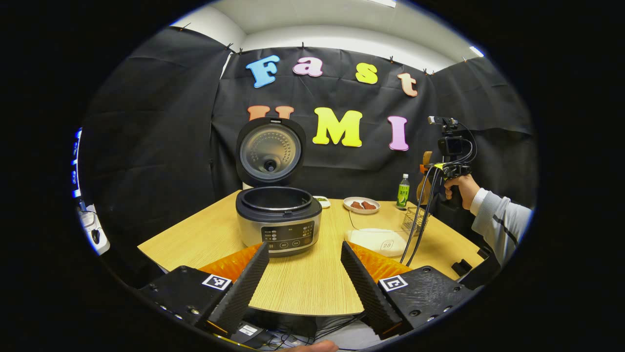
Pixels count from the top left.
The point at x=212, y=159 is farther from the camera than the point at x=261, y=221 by 60.7cm.
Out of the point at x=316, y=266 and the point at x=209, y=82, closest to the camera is the point at x=316, y=266.
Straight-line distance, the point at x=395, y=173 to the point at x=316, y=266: 97.1cm.
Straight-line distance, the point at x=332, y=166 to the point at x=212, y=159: 85.7cm.
